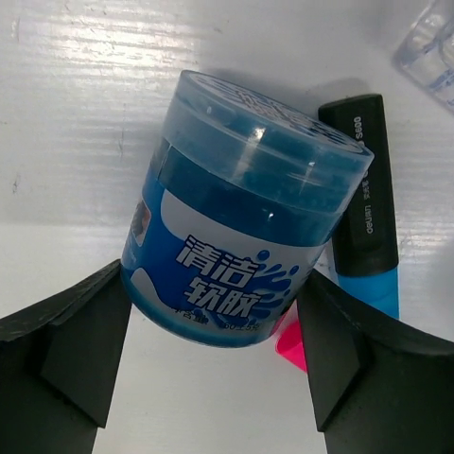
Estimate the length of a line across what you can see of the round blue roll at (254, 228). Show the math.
Real size ~ 5.9 cm
Endpoints: (143, 183), (318, 255)
Size in pixels = sqrt((318 - 143)**2 + (255 - 183)**2) = 189 px
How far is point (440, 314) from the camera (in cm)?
18.9
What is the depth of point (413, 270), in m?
0.177
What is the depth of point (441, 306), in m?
0.187
